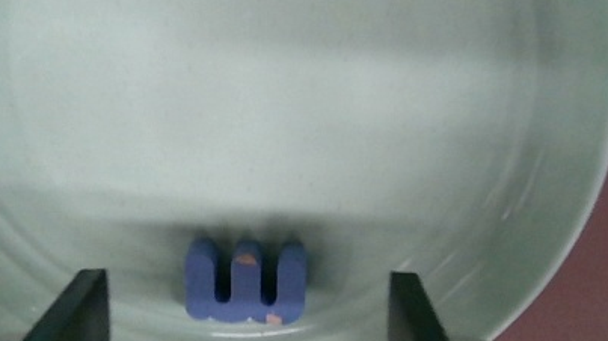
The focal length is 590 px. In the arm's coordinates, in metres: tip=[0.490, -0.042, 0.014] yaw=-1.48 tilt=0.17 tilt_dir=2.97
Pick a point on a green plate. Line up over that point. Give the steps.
Green plate: pixel (221, 26)
Where the gripper would land: (250, 294)
Error right in the image ≈ -0.006 m
Error up in the image ≈ 0.079 m
Image right, in the arm's axes = (cos(yaw), sin(yaw)) = (cos(-1.48), sin(-1.48)) = (0.091, -0.996)
Image up, in the arm's axes = (-sin(yaw), cos(yaw)) = (0.996, 0.091)
Move = error right * image right + error up * image up = -0.006 * (0.091, -0.996) + 0.079 * (0.996, 0.091) = (0.078, 0.013) m
Goal = tip + move = (0.490, -0.042) + (0.078, 0.013) = (0.568, -0.029) m
Length of the move = sqrt(0.078^2 + 0.013^2) = 0.079 m
Already lined up (within 0.02 m)? 0.079 >= 0.02, so no
